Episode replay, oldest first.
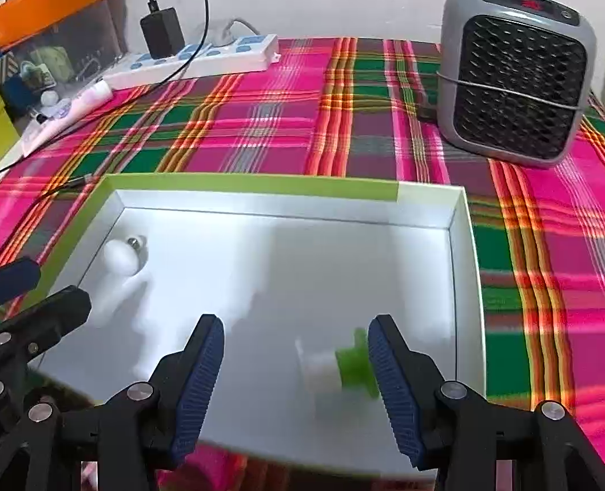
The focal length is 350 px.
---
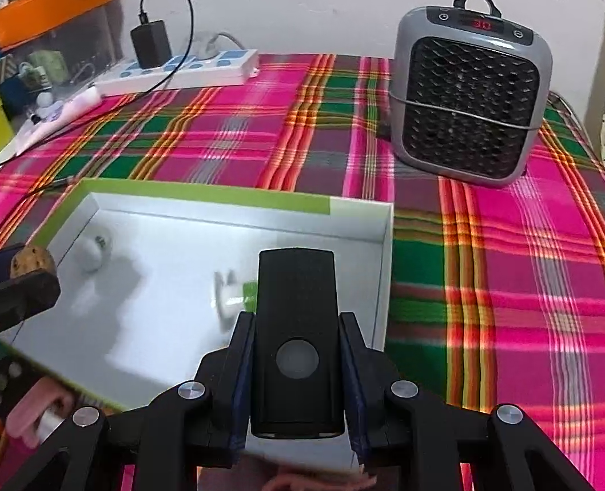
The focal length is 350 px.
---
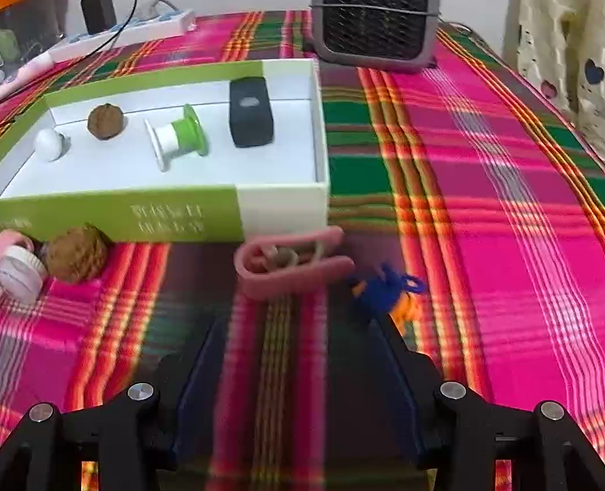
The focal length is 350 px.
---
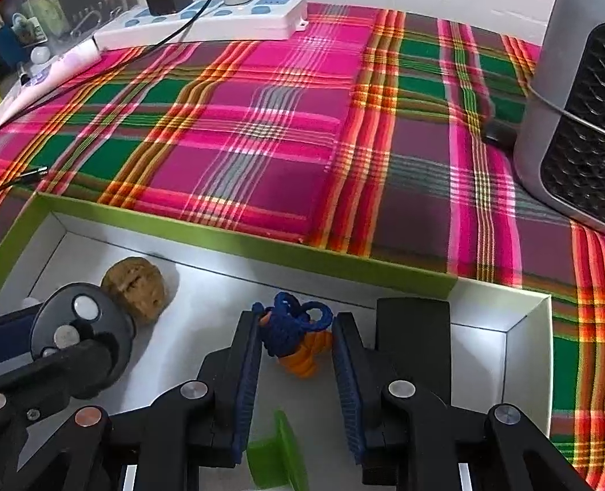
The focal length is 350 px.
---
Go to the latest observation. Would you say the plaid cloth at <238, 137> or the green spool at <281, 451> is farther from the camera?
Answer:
plaid cloth
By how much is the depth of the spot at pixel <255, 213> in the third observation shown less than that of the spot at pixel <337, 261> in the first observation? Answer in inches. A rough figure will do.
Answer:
2
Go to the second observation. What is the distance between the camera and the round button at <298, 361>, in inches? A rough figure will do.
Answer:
4
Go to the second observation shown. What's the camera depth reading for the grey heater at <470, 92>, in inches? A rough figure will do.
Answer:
8
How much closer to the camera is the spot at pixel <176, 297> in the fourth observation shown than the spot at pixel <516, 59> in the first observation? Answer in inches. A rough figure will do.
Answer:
1
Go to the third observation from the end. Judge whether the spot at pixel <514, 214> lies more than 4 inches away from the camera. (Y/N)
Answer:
Y
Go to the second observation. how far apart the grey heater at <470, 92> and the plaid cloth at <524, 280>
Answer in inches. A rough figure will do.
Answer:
5
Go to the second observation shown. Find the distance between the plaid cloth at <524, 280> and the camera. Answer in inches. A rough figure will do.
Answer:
8
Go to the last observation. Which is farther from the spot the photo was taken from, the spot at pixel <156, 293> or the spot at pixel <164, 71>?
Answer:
spot at pixel <164, 71>
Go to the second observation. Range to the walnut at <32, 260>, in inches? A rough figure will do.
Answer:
5
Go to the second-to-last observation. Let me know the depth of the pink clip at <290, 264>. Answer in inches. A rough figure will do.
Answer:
6
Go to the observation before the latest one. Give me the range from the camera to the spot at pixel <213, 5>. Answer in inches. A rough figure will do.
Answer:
21
